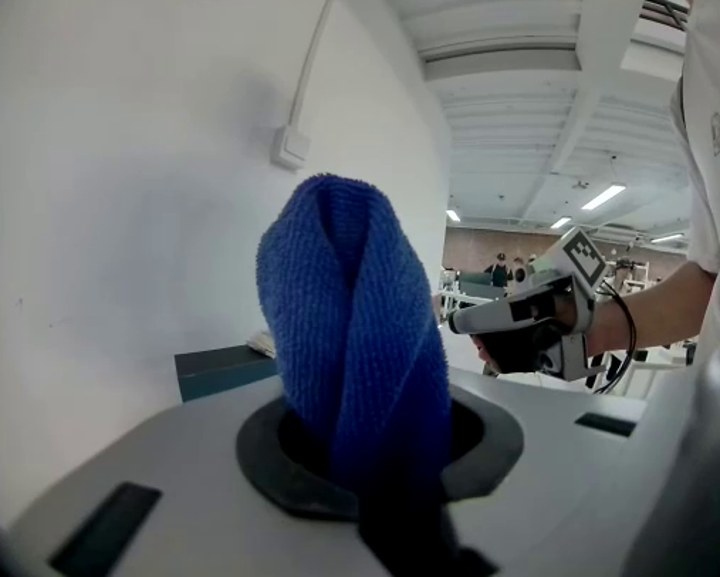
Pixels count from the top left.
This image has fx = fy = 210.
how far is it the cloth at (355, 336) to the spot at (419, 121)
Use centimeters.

152.0 centimeters.

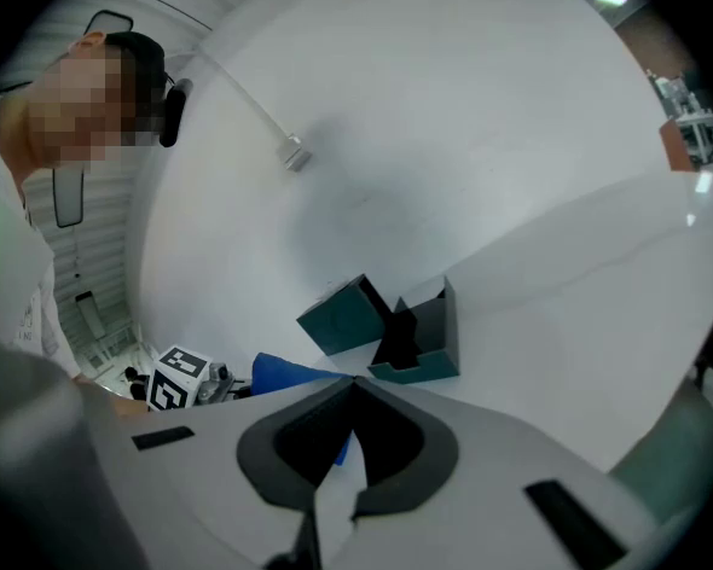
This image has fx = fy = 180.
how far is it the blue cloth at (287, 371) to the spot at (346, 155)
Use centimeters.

56.7 centimeters.

